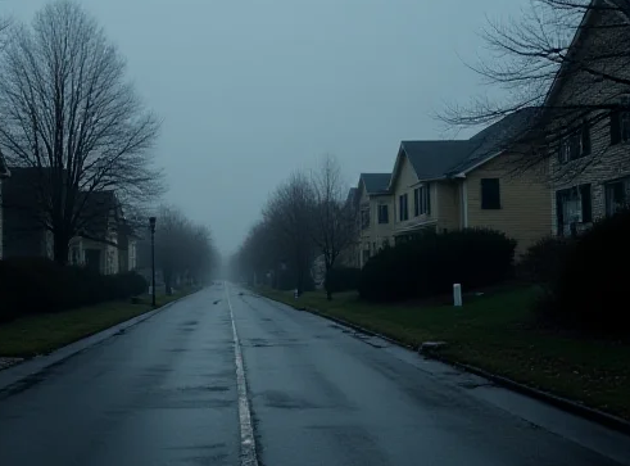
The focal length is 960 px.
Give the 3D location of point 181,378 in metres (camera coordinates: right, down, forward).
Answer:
(-2.35, 2.55, 16.84)

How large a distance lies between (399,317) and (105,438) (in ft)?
70.6

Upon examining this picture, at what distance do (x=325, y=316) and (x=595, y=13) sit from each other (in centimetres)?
2049

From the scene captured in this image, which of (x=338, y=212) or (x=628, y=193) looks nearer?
(x=628, y=193)

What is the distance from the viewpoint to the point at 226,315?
4224cm

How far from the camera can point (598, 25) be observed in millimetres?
20112

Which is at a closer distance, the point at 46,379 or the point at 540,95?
the point at 46,379

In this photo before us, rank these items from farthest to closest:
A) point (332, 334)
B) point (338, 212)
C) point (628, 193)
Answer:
point (338, 212), point (628, 193), point (332, 334)

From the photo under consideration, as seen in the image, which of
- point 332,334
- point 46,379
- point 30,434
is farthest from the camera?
point 332,334

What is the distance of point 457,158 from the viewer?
169 ft

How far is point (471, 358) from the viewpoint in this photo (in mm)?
18659

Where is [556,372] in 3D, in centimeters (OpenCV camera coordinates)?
(388, 225, 1585)

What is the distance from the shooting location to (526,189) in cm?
4811

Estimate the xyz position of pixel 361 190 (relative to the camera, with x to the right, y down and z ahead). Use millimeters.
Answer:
(3462, -3206, 72624)

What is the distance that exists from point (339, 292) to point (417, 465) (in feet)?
177

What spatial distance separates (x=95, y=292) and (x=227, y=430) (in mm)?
37722

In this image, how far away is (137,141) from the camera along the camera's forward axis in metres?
45.1

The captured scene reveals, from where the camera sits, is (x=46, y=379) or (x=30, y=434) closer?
(x=30, y=434)

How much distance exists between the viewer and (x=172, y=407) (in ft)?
43.0

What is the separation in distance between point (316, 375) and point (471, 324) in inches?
390

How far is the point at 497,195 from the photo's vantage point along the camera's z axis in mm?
48026

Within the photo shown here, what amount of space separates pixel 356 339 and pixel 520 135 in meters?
8.26

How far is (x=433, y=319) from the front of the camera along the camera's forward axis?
96.4ft
